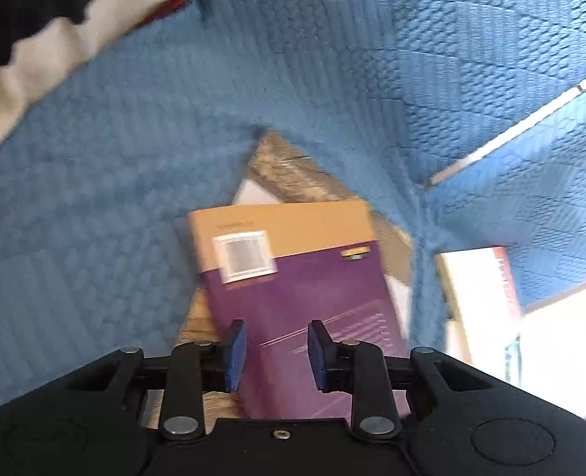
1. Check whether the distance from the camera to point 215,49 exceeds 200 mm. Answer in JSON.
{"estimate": true}
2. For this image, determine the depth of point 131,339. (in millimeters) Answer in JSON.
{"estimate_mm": 163}
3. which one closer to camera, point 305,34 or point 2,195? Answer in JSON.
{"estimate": "point 2,195"}
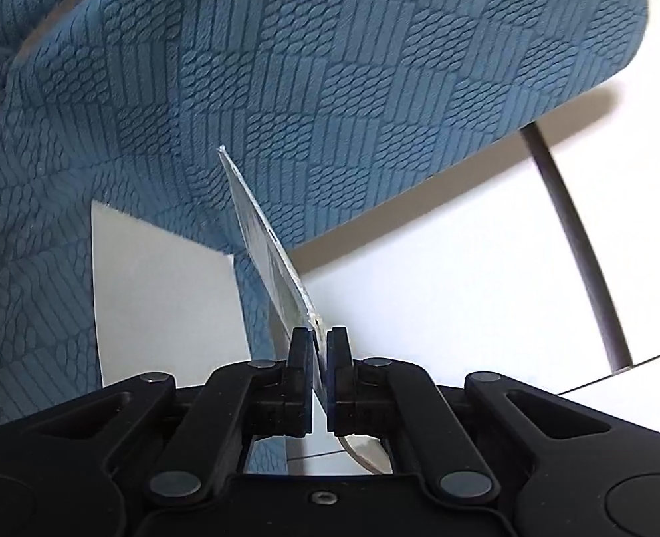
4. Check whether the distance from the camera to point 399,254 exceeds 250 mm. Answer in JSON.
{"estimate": true}
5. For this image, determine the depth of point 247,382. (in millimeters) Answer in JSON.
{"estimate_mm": 96}
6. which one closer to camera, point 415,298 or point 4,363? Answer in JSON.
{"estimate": "point 4,363"}
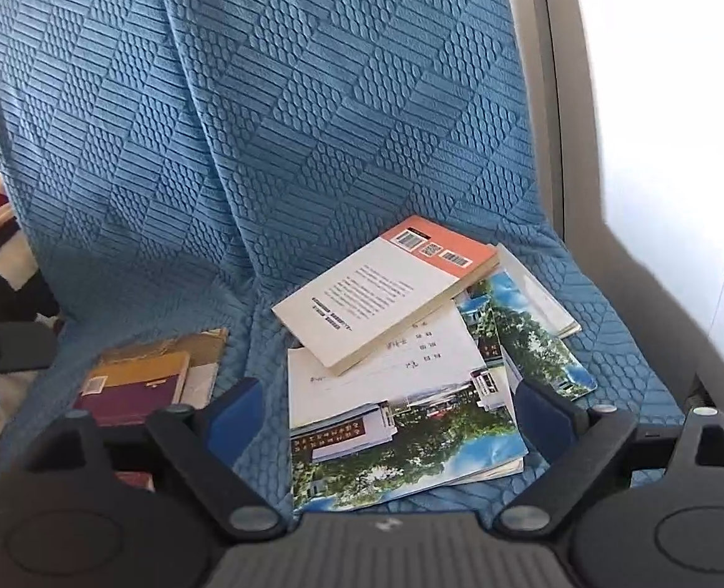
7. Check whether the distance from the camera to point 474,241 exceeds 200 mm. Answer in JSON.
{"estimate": true}
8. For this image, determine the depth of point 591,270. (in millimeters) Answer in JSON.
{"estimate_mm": 590}
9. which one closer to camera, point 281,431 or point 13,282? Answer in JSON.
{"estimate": "point 281,431"}
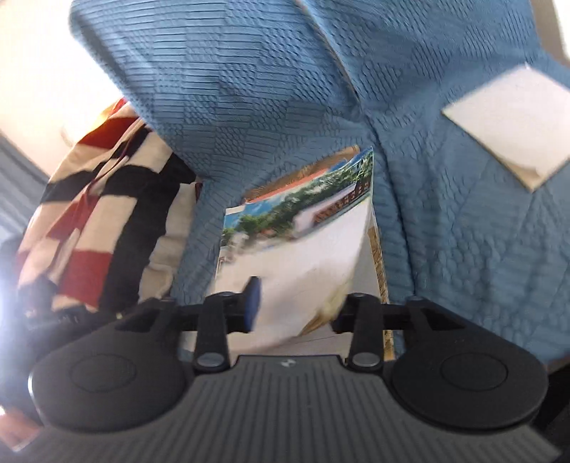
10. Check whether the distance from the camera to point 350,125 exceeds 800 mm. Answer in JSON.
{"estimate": false}
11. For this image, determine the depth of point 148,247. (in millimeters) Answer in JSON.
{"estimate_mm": 414}
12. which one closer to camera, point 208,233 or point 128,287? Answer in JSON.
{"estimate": "point 128,287"}
